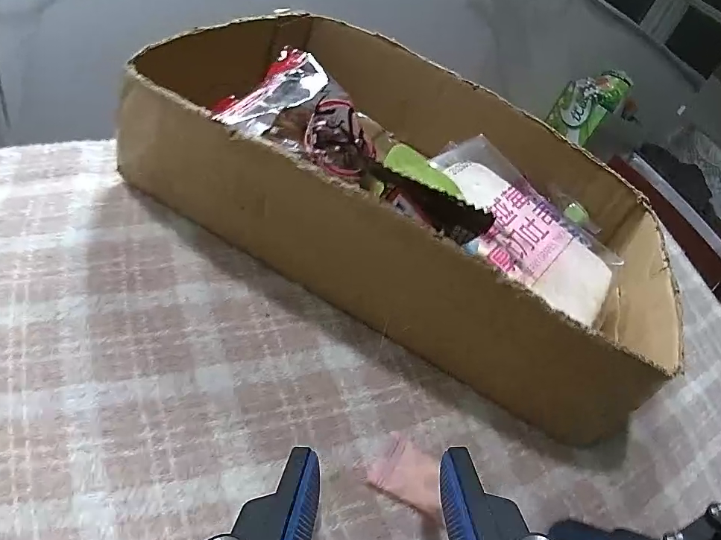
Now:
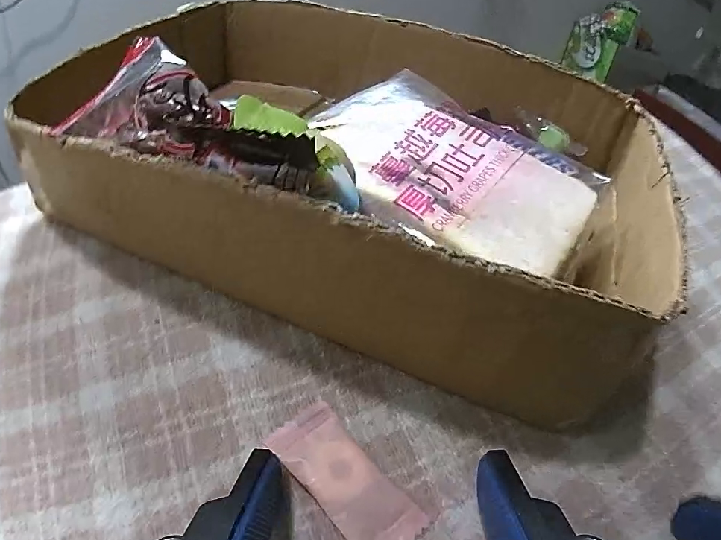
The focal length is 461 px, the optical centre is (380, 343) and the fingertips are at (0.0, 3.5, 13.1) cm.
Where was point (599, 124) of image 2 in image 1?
[612, 209]
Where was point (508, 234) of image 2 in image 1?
[560, 299]
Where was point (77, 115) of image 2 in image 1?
[243, 110]
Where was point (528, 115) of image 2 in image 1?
[557, 189]
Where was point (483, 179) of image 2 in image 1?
[548, 251]
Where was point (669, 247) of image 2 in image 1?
[669, 330]
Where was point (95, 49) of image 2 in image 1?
[209, 31]
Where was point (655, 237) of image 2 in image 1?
[656, 319]
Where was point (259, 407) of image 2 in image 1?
[366, 403]
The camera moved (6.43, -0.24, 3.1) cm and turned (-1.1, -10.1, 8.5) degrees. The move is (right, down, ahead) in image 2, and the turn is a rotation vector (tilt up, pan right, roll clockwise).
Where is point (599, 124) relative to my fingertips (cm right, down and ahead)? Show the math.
Same point in image 1: (612, 209)
Lens distortion: significant, but it mostly cancels in the depth
Without the rotation = (612, 209) rotated by (1.1, 10.1, -8.5) degrees = (700, 141)
Disparity in x = 700 - 599 = 101 px
Pixels from centre = 700 - 380 = 320 px
Depth = (focal length × move right - pixels from centre × move ahead) / disparity = (461 × 6.43 - 320 × 3.1) / 101 = (2964.23 - 992) / 101 = 1972.23 / 101 = 19.5 cm
Right of the camera ≈ 11.1 cm
Down from the camera ≈ -11.2 cm
Offset = (right, down, depth) - fingertips = (11.1, -11.2, 19.5) - (0.0, 3.5, 13.1) = (11.1, -14.7, 6.4) cm
Between the fingers? no
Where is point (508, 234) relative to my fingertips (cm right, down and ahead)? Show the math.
Same point in image 1: (560, 299)
Lens distortion: small
Without the rotation = (560, 299) rotated by (1.1, 10.1, -8.5) degrees = (652, 251)
Disparity in x = 652 - 508 = 144 px
Pixels from centre = 652 - 380 = 272 px
Depth = (focal length × move right - pixels from centre × move ahead) / disparity = (461 × 6.43 - 272 × 3.1) / 144 = (2964.23 - 843.2) / 144 = 2121.03 / 144 = 14.7 cm
Right of the camera ≈ 4.3 cm
Down from the camera ≈ -3.7 cm
Offset = (right, down, depth) - fingertips = (4.3, -3.7, 14.7) - (0.0, 3.5, 13.1) = (4.3, -7.2, 1.6) cm
Between the fingers? no
